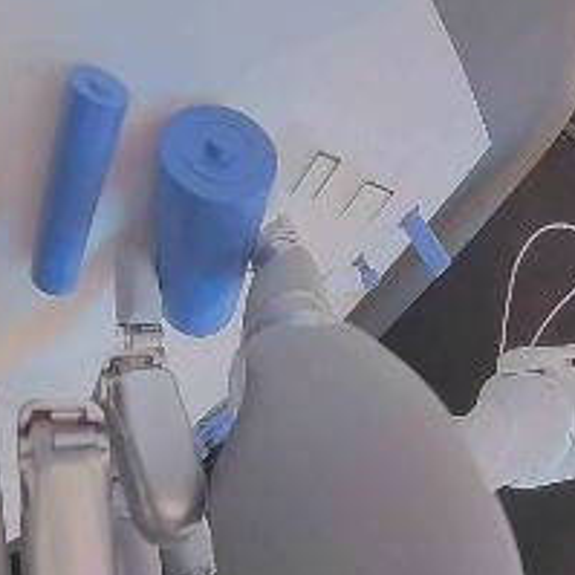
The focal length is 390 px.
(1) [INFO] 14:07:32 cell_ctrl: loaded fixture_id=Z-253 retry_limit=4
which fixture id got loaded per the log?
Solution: Z-253
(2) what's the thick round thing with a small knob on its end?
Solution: It's a blue cylinder, like a large peg.
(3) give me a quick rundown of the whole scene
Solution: A robot hand reaches up from the bottom of the frame, with its fingers around a thick blue cylinder on a white work surface. A thinner blue cylinder stands to the left, and a few small blue pieces and two U-shaped outlines are to the right. Beyond the edge of the surface there's a dark area with a white rounded device and a thin white cable.
(4) What distance is the thinner blue peg located at (79, 183) from the camera at? (in meters) Number only.
Solution: 0.08
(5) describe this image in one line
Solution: A robot hand with grey and metallic fingers is at a thick blue cylinder over a white surface, with a thinner blue cylinder to its left.
